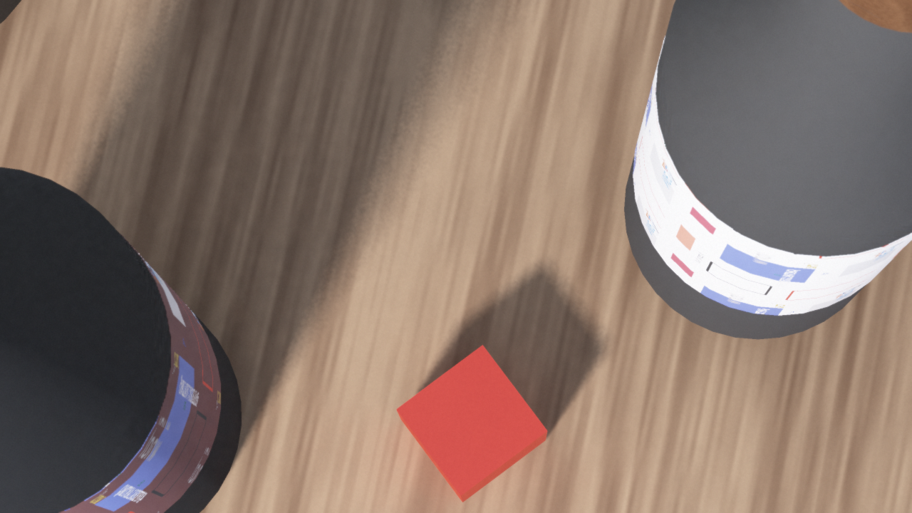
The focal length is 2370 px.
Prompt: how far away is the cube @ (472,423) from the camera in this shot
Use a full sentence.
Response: From where the picture was taken, the cube @ (472,423) is about 0.511 m away.

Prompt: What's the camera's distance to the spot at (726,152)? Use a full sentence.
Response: From the viewpoint of this photo, the spot at (726,152) is 0.394 m away.

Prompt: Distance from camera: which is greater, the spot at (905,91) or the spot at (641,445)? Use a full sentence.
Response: Between the spot at (905,91) and the spot at (641,445), the more distant from the lens is the spot at (641,445).

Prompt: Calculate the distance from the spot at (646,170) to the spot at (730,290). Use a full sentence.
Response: The vector from the spot at (646,170) to the spot at (730,290) has a length of 0.032 m.

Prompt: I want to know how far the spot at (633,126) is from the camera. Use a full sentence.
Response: The depth of the spot at (633,126) is 0.545 m.

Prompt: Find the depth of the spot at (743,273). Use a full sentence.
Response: The depth of the spot at (743,273) is 0.456 m.

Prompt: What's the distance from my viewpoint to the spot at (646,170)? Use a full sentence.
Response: The spot at (646,170) appears at a camera distance of 0.466 m.

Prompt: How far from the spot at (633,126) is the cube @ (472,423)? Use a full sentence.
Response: The 3D distance between the cube @ (472,423) and the spot at (633,126) comes to 0.083 m.

